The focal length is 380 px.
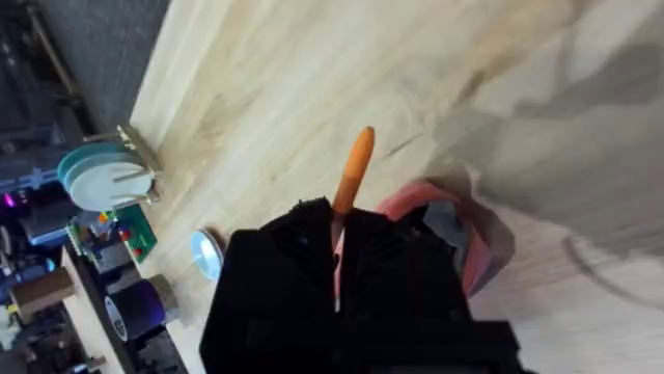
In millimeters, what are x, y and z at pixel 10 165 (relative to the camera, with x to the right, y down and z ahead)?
(-2533, -123, 2948)

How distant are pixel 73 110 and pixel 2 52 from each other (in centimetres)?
78.2

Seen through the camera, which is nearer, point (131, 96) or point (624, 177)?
point (624, 177)

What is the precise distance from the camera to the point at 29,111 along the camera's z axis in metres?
3.602

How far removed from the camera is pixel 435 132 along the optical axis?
11.04 inches

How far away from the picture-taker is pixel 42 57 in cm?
376.5

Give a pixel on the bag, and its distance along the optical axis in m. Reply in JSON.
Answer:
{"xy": [472, 234], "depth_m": 0.258}

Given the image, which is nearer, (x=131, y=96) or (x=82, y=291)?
(x=82, y=291)

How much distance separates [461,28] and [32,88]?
462.1cm

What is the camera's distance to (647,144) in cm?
20.1

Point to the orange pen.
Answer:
[353,170]

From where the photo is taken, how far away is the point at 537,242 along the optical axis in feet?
0.832

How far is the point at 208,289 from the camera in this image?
646mm

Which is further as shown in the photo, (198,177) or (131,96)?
(131,96)

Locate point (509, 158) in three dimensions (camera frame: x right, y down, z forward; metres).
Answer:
(0.114, -0.015, 0.250)

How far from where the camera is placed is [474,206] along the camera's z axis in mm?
277

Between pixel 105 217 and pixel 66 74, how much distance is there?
3.921 metres

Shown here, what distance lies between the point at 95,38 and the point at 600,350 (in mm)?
3758

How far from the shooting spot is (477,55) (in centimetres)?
24.6
